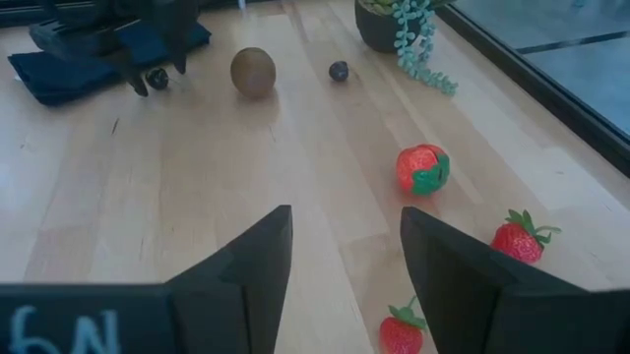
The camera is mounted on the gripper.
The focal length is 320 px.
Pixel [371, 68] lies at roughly 42.1 cm from the camera.
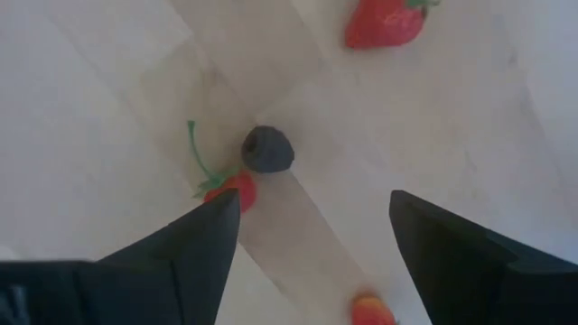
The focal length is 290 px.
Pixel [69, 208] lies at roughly 14.6 cm from the camera.
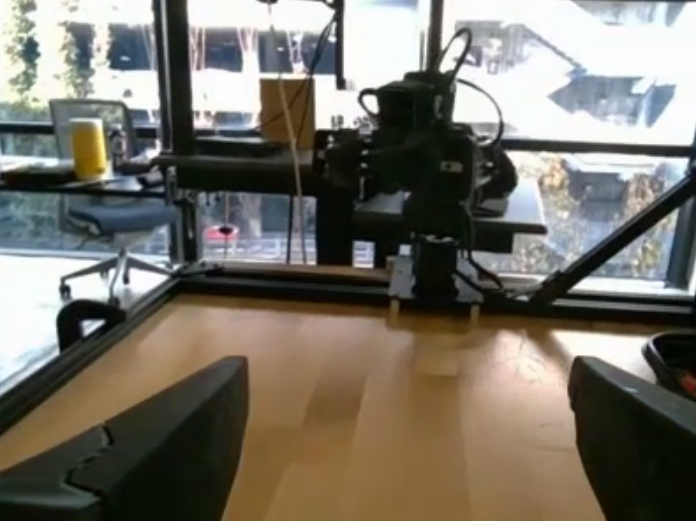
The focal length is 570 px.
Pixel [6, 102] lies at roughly 324.0 cm from the camera.
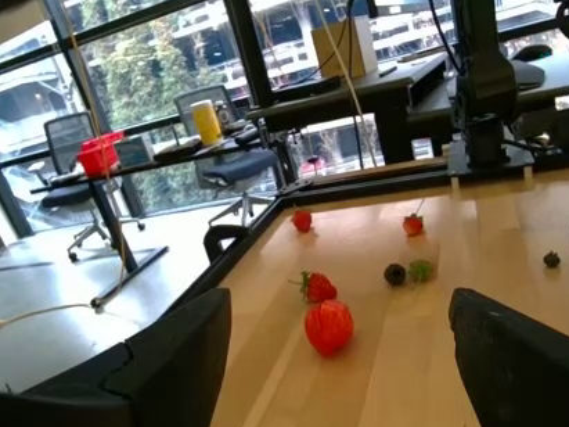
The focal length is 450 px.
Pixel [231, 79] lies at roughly 333.8 cm from the camera.
